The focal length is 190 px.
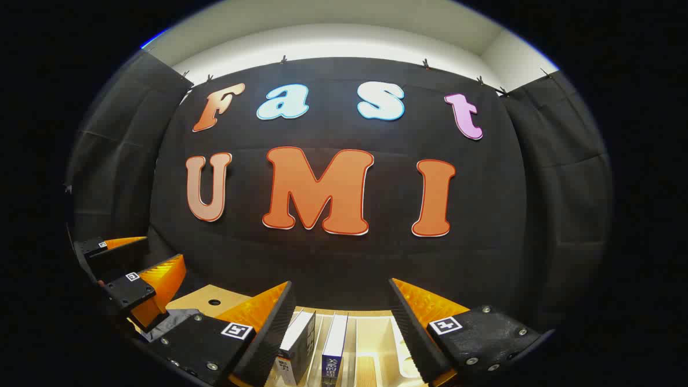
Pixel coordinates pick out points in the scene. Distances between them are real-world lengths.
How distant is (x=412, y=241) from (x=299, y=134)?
565 millimetres

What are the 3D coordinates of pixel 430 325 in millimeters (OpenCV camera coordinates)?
(45, 74, 63)

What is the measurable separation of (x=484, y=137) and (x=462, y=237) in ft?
1.619

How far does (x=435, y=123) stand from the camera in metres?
0.605

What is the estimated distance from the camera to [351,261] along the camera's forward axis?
22.88 inches

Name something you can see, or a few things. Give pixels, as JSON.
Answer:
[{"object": "pale bookshelf", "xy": [368, 361]}]

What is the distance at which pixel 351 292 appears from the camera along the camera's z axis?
58.8 centimetres

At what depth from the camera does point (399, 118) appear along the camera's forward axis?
0.602 m

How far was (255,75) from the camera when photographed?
2.098ft

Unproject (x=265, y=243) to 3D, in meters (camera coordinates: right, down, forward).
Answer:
(-0.274, 0.200, 0.591)

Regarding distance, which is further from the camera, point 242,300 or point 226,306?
point 242,300

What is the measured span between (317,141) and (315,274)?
516mm

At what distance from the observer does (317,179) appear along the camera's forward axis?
1.906 feet

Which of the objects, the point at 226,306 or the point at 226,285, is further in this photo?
the point at 226,285

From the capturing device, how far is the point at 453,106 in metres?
0.617

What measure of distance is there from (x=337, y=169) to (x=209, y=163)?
1.724ft

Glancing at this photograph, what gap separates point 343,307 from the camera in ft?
1.946
